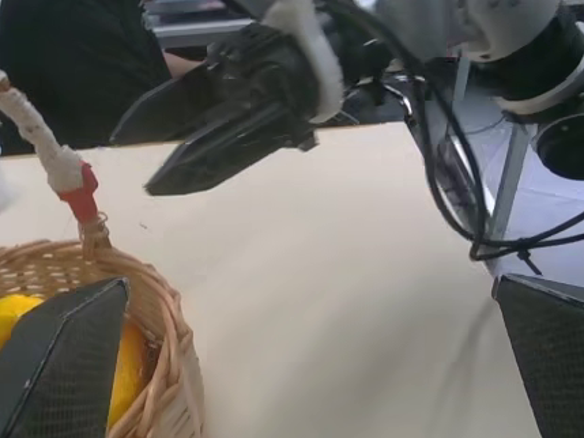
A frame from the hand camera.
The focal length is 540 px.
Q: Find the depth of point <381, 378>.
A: ~37.2 centimetres
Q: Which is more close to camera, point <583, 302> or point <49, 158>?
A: point <583, 302>
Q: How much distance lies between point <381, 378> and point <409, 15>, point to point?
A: ~23.2 centimetres
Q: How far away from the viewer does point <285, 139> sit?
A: ~26.5 centimetres
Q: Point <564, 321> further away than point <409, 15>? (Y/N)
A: N
